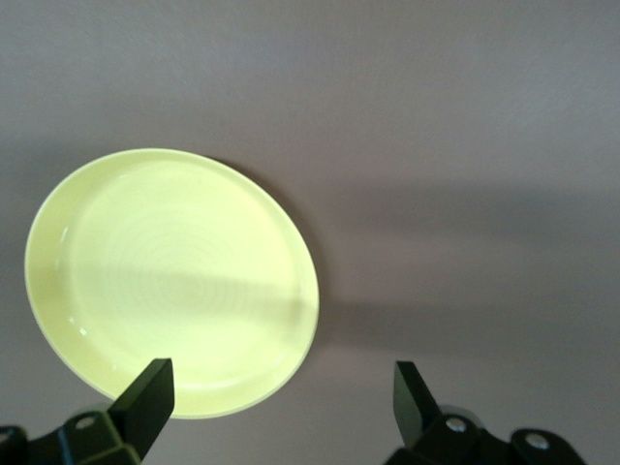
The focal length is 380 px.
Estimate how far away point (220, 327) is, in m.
0.258
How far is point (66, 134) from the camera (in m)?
0.231
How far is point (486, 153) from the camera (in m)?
0.225
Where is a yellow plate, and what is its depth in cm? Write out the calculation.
Position in the image: (162, 256)
Edge pixels: (28, 238), (315, 325)
Apparent size = √((315 − 28)² + (325 − 238)²) = 300 px
True size ≈ 18.7 cm
Distance = focal length × true size / apparent size = 380 × 18.7 / 300 = 23.7 cm
